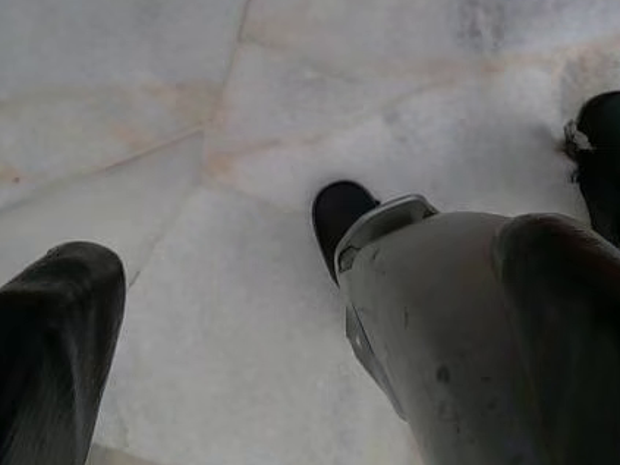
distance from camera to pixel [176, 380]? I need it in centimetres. 61.9
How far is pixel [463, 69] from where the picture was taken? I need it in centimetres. 59.5
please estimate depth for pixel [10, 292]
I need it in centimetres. 7.1
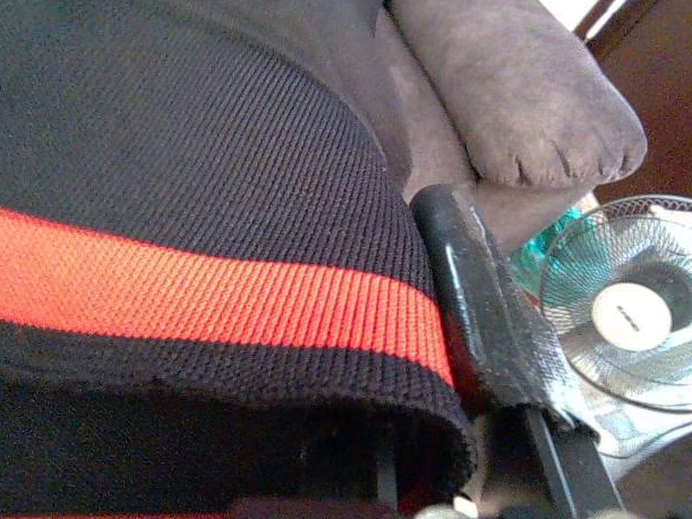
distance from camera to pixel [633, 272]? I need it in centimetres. 76.2
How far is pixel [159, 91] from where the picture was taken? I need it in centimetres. 7.6
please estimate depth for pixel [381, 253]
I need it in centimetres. 6.2
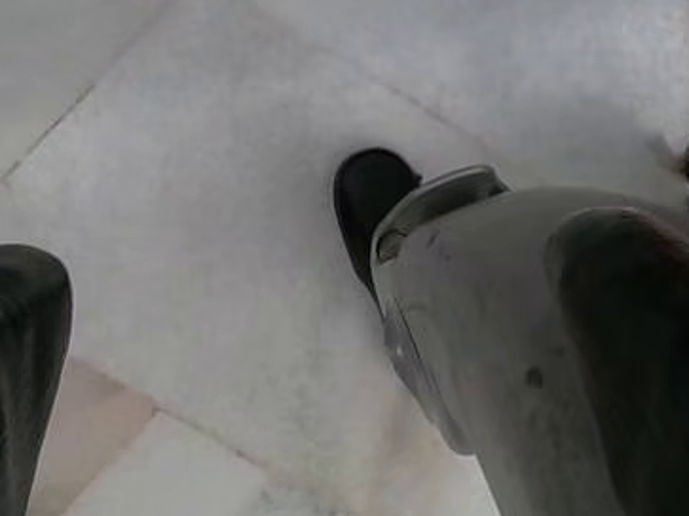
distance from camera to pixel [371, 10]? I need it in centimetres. 57.8
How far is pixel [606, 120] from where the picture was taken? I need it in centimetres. 60.6
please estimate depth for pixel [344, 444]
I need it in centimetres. 63.6
